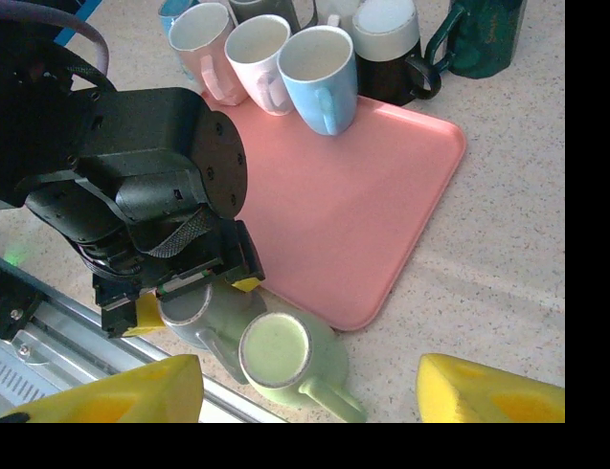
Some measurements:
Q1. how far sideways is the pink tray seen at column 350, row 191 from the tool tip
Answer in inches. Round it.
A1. Right by 2 in.

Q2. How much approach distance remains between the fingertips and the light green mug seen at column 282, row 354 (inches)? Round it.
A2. 6 in.

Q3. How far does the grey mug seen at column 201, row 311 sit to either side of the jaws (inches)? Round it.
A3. Left by 3 in.

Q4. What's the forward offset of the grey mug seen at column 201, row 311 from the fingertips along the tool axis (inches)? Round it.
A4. 7 in.

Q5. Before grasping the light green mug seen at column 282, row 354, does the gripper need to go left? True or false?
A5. True.

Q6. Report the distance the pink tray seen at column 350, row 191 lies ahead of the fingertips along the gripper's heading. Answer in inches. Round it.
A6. 14 in.

